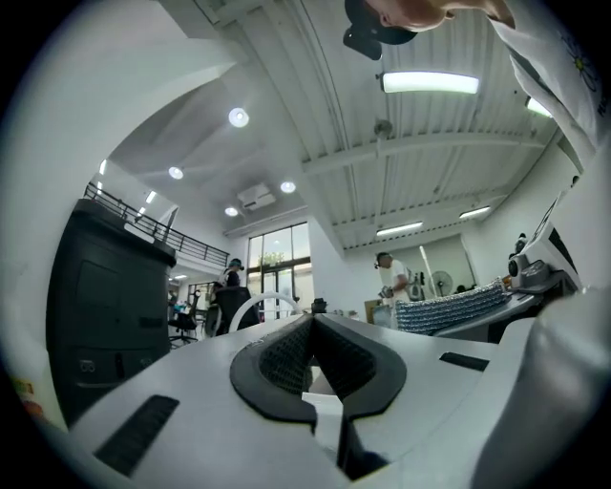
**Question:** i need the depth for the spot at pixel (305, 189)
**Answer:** ~2.05 metres.

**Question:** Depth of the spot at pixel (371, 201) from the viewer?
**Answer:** ~2.79 metres.

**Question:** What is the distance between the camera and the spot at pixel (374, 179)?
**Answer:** ~2.21 metres.

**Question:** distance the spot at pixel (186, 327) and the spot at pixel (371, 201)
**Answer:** ~4.63 metres.

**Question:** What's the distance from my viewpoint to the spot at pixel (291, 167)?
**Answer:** ~1.67 metres.

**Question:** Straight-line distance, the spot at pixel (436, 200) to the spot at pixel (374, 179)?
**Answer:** ~2.05 metres.

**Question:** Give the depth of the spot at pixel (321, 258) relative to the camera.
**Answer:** ~5.09 metres.

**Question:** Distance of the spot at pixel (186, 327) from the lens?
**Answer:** ~2.18 metres.

